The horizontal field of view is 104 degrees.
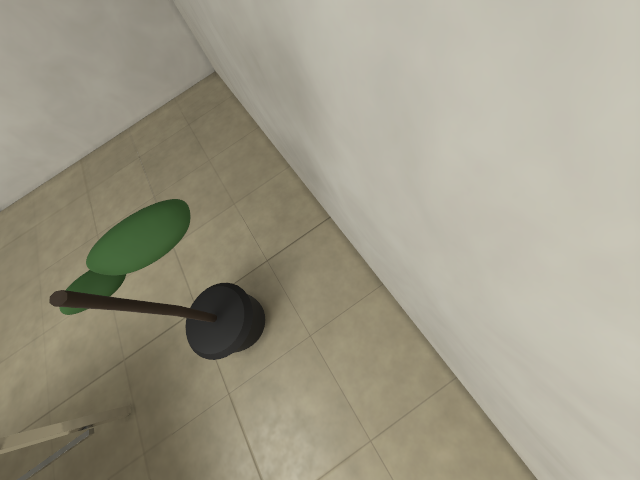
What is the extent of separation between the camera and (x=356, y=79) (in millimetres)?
429

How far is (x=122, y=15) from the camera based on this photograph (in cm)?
212.6

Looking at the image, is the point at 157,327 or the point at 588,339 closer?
the point at 588,339

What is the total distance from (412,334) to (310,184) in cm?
111.4

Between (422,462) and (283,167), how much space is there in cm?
204.2

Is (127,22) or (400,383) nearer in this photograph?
(400,383)

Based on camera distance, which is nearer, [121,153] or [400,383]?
[400,383]

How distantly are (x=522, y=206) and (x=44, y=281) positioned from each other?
3263mm

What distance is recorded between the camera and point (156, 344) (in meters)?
1.737

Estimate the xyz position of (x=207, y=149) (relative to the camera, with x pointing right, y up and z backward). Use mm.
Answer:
(-1055, 848, -2356)

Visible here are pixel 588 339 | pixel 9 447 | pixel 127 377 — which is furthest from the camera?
pixel 127 377

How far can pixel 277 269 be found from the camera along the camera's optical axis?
1749mm

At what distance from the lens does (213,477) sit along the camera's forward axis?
137.4 cm

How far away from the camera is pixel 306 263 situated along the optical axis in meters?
1.719

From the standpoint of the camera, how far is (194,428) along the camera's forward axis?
1.486 metres

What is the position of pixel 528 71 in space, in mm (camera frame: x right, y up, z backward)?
(168, 136, -203)

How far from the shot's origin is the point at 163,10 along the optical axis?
223.3cm

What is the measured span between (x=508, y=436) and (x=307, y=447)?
94.8 centimetres

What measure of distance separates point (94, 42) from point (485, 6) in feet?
10.553

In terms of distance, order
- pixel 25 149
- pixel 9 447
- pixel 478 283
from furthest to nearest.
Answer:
pixel 25 149, pixel 9 447, pixel 478 283

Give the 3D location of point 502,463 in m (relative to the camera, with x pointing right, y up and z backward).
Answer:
(0.834, -1.022, -1.149)

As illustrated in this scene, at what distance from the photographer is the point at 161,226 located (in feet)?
2.405

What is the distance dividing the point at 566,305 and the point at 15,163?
13.209ft
